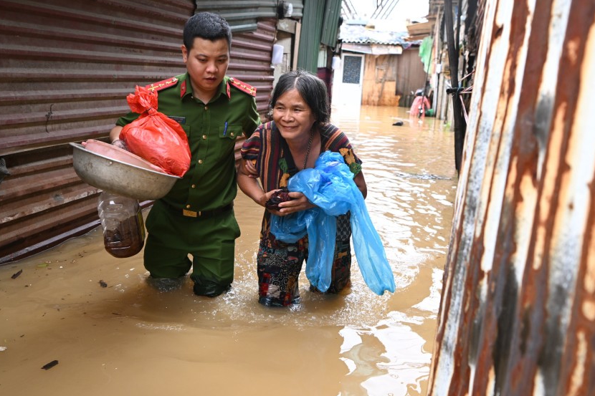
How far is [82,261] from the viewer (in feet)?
13.6

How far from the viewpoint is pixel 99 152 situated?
2.54 meters

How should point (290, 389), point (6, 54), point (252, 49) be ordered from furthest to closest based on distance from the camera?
point (252, 49)
point (6, 54)
point (290, 389)

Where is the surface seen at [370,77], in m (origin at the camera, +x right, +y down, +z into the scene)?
(3.84, -6.35, 28.36)

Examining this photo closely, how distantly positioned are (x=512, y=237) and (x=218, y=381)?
231cm

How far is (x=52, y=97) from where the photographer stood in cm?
424

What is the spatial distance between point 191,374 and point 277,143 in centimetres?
143

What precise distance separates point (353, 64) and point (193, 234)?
26227 mm

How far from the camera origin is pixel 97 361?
2.76m

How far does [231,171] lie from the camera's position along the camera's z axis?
11.9 feet

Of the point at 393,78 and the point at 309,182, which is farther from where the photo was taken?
the point at 393,78

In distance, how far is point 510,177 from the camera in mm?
586

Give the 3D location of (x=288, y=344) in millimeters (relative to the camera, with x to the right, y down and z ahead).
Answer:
(-50, 820, 3062)

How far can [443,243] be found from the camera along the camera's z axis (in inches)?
203

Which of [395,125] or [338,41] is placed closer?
[338,41]

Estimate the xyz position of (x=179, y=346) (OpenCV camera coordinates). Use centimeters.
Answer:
(-64, 80, 296)

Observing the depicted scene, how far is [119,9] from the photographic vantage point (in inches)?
192

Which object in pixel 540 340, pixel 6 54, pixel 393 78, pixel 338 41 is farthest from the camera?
pixel 393 78

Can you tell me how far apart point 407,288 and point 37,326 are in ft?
8.02

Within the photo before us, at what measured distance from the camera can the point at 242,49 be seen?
7.94 meters

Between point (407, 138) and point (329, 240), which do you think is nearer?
point (329, 240)

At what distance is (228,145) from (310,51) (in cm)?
812

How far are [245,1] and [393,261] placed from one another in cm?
459
